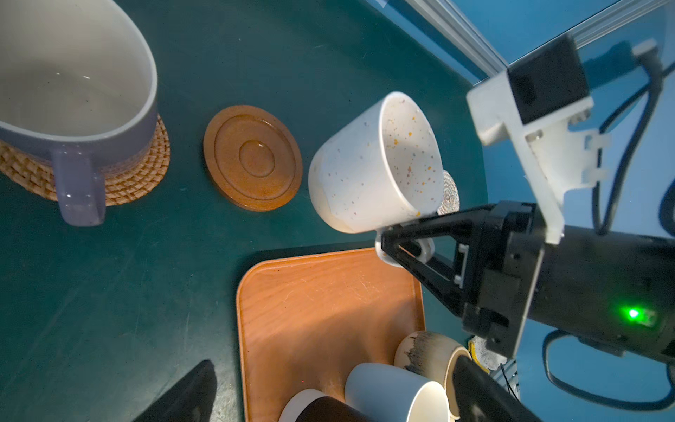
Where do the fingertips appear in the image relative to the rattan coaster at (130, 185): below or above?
In the image, the fingertips are below the rattan coaster at (130, 185).
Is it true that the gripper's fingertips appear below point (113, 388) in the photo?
No.
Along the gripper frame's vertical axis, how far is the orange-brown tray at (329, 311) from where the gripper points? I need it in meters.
Go 0.13 m down.
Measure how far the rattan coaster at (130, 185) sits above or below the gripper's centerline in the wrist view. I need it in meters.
Go 0.03 m up.
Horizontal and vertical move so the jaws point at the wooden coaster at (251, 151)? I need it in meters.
Roughly 0.08 m left and 0.04 m up.
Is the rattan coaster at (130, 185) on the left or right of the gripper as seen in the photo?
Left!
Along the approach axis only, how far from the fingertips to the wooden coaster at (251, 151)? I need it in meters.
Something like 0.20 m.
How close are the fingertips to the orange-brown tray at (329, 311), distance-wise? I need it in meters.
It measures 0.21 m.
